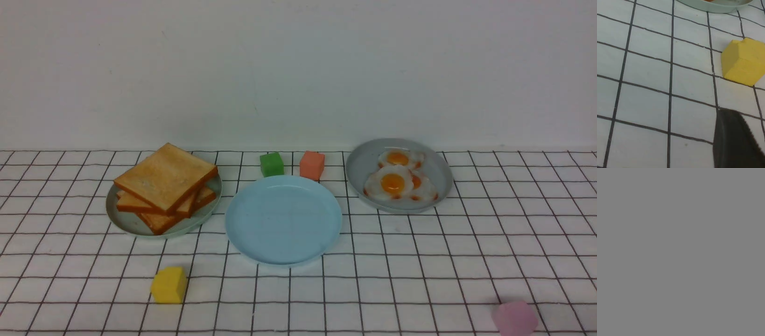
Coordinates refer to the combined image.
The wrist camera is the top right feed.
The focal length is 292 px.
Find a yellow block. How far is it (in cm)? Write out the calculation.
Position in the image: (745, 61)
Opposite edges: (738, 82), (752, 39)
Apparent size = √((752 − 738)² + (82 − 39)²) = 45 px
Real size ≈ 4.7 cm
Distance from the camera = focal length × real size ÷ apparent size = 292 × 4.7 ÷ 45 = 30.5 cm
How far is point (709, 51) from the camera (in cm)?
32.1
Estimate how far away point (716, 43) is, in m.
0.335
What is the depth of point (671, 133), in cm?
23.1
